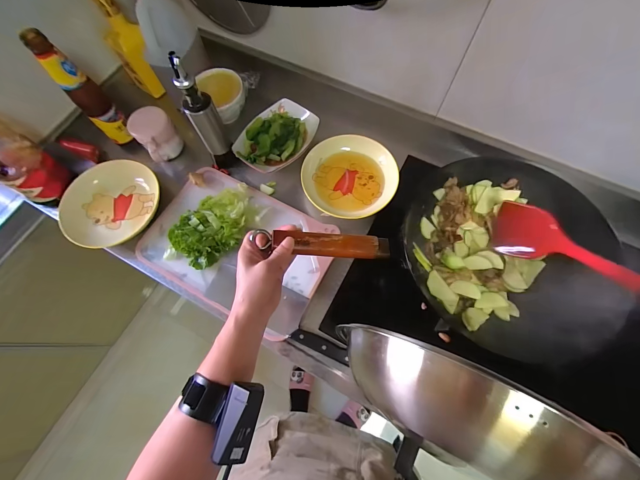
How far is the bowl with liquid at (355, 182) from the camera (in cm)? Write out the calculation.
Edges: (300, 176), (399, 176)
Physical span ≈ 21.3 cm
Apparent span = 399 − 300 = 99 px
Focal length ≈ 280 px
Distance = focal length × physical span ÷ apparent span = 280 × 21.3 ÷ 99 = 60.2 cm
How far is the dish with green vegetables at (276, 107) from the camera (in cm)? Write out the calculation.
Edges: (302, 106), (251, 168)
Physical span ≈ 17.8 cm
Apparent span = √((302 − 251)² + (168 − 106)²) = 80 px
Distance = focal length × physical span ÷ apparent span = 280 × 17.8 ÷ 80 = 62.3 cm
